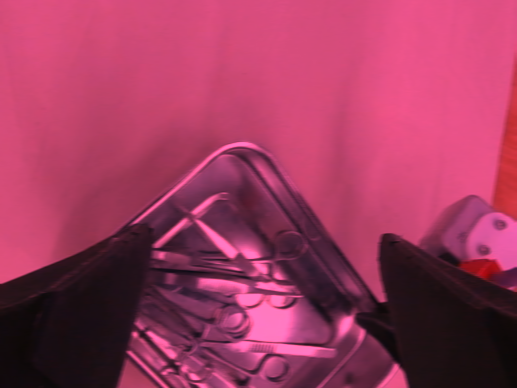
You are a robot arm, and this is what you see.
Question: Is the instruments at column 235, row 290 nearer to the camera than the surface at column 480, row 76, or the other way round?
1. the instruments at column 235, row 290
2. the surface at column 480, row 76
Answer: 1. the instruments at column 235, row 290

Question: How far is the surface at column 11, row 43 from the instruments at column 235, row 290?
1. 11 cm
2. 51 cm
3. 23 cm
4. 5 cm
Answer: 3. 23 cm

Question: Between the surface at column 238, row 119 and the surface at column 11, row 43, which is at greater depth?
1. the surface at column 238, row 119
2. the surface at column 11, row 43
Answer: 1. the surface at column 238, row 119

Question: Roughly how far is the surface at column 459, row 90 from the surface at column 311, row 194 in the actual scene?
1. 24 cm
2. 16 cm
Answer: 1. 24 cm

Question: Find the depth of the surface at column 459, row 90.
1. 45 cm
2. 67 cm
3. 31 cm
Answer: 1. 45 cm

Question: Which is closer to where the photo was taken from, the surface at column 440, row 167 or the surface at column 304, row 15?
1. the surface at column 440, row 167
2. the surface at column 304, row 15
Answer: 2. the surface at column 304, row 15

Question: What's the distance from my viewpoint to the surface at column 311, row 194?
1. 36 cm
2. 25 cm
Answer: 1. 36 cm

